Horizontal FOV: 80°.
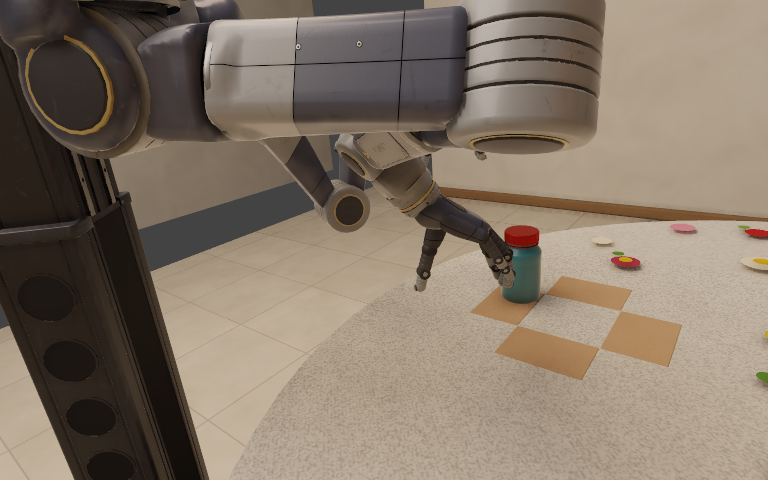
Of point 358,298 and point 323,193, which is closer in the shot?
point 323,193

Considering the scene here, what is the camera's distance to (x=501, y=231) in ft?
10.929

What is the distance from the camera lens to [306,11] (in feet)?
17.347

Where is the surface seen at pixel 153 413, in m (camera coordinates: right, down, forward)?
(-0.330, 0.248, 0.658)

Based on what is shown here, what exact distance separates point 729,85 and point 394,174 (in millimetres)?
3181

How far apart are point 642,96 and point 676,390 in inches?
121.11

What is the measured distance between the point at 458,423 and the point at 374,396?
0.405 feet

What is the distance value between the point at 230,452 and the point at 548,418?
1.329m

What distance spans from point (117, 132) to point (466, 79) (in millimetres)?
242

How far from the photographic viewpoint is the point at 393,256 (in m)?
3.065

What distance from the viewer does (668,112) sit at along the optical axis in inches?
119.55

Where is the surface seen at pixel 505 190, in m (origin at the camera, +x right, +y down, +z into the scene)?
(1.042, -0.425, 3.942)

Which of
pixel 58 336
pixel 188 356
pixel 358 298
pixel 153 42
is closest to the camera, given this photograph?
pixel 153 42

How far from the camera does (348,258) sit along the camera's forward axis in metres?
3.100

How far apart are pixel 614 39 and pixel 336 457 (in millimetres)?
3414

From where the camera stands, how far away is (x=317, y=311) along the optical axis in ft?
8.014

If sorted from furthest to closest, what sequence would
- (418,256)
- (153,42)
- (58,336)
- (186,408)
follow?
(418,256) → (186,408) → (58,336) → (153,42)

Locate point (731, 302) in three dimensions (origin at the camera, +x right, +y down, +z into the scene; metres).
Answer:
(0.593, 0.107, 0.784)

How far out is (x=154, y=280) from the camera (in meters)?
3.032

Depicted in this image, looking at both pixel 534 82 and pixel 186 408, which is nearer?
pixel 534 82

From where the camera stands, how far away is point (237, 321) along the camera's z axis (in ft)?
7.925

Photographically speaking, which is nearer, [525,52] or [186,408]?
[525,52]

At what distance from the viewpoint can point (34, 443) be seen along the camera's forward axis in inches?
66.41
